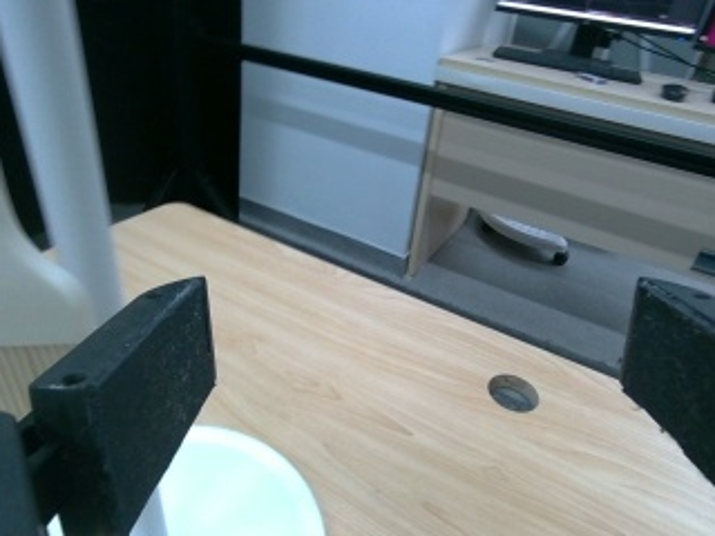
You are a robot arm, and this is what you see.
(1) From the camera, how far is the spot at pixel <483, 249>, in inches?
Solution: 77.3 in
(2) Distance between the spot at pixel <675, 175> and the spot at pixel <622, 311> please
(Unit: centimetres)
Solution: 63.0 cm
